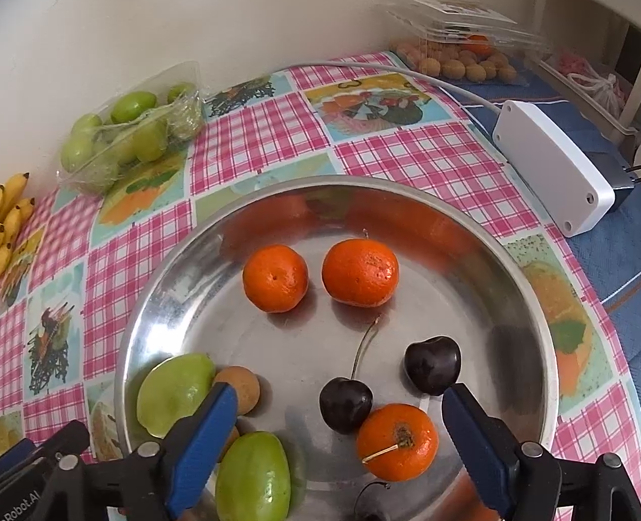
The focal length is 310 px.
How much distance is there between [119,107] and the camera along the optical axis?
262 millimetres

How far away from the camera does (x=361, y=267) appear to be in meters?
0.149

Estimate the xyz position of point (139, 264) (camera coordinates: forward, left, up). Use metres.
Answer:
(0.222, 0.147, 0.001)

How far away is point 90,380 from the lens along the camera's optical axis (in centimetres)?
17.9

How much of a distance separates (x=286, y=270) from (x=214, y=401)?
8.6cm

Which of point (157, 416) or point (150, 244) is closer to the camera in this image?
point (157, 416)

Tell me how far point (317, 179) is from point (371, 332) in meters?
0.097

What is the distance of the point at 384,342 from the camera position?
16.4 centimetres

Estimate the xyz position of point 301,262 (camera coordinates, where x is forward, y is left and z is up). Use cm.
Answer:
(17.0, 1.1, -0.1)

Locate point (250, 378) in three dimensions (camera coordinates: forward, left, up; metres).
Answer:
(0.148, 0.037, -0.060)

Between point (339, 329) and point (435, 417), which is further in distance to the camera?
point (339, 329)

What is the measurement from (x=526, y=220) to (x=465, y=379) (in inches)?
5.06

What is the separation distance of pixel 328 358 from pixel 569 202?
199 mm

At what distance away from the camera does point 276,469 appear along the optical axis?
11.6 centimetres

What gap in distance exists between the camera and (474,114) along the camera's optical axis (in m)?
0.255

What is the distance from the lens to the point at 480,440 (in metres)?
0.071

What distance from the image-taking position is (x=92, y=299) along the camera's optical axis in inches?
8.48

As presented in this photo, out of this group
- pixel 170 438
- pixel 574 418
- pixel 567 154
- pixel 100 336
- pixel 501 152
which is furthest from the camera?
pixel 501 152

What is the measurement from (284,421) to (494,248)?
0.479ft

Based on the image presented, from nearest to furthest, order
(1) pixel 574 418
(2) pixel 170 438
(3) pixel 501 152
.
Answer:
1. (2) pixel 170 438
2. (1) pixel 574 418
3. (3) pixel 501 152

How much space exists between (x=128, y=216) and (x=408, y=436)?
28.5 cm

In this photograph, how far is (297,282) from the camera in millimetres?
165

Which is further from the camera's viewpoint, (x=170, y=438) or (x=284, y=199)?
(x=284, y=199)
